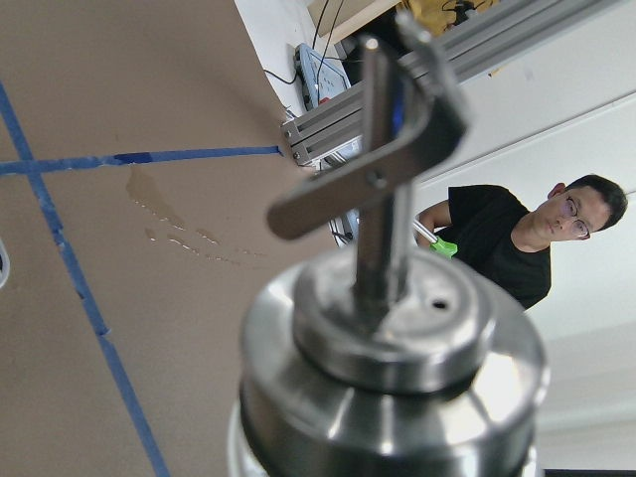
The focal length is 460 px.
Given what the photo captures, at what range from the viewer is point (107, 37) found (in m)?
0.432

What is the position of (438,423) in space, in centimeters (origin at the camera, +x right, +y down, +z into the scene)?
(2.8, 4.4, 10.8)

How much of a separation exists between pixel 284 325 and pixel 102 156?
0.316 metres

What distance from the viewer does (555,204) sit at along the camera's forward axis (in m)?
1.471

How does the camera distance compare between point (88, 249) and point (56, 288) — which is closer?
point (56, 288)

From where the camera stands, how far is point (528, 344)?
126 millimetres

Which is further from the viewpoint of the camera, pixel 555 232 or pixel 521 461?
pixel 555 232

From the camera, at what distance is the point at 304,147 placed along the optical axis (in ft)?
2.099

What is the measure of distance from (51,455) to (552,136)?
2391 millimetres

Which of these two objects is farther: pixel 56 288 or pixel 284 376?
pixel 56 288

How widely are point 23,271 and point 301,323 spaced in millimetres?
254

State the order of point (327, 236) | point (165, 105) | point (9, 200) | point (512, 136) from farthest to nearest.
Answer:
point (512, 136), point (327, 236), point (165, 105), point (9, 200)

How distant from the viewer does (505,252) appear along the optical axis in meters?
1.577

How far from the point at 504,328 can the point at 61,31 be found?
0.424m

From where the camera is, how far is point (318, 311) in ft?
0.403

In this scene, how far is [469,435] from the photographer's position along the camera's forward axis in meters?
0.106

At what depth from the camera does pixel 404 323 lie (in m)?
0.118

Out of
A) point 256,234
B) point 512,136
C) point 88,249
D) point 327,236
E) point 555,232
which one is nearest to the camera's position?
point 88,249

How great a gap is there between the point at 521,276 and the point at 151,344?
4.758 ft

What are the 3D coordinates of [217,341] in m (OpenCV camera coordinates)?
(-0.093, 0.095, 0.417)

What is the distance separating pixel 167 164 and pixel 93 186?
90 mm

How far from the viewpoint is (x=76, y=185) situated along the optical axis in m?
0.349

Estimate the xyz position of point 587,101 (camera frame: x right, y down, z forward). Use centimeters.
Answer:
(123.7, -62.3, 211.2)
